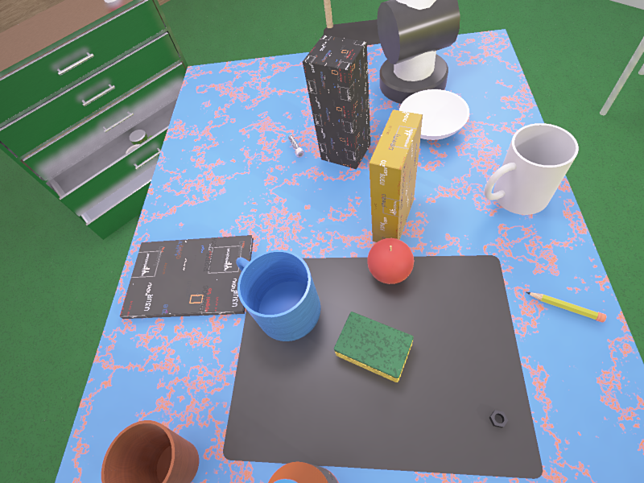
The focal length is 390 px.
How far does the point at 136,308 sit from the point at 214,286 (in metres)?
0.12

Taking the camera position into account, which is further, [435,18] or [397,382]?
[435,18]

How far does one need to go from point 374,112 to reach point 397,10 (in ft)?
0.57

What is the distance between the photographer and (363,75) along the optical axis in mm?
566

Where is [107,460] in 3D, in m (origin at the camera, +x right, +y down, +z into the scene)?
(-0.220, 0.225, 0.399)

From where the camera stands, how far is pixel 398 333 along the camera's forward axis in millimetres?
487

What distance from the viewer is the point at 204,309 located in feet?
1.84

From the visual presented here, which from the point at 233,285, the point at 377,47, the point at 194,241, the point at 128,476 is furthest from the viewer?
the point at 377,47

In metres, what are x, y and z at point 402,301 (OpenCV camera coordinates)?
(0.112, 0.083, 0.537)

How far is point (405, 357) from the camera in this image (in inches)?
18.52

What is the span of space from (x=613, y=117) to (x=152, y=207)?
83.89 inches

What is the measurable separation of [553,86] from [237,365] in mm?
2225

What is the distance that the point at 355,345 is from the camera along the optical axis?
0.49m

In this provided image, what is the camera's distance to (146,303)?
579 millimetres

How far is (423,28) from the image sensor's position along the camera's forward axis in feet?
2.07

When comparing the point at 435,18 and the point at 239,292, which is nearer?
the point at 239,292

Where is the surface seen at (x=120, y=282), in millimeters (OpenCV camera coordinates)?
(-320, 66, 617)

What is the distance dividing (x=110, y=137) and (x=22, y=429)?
1.24m

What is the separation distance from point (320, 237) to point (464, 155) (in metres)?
0.28

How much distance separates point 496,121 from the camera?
69.0cm

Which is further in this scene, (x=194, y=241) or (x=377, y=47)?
(x=377, y=47)

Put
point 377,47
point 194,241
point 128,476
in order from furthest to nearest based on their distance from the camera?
1. point 377,47
2. point 194,241
3. point 128,476

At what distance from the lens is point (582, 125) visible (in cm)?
186.2
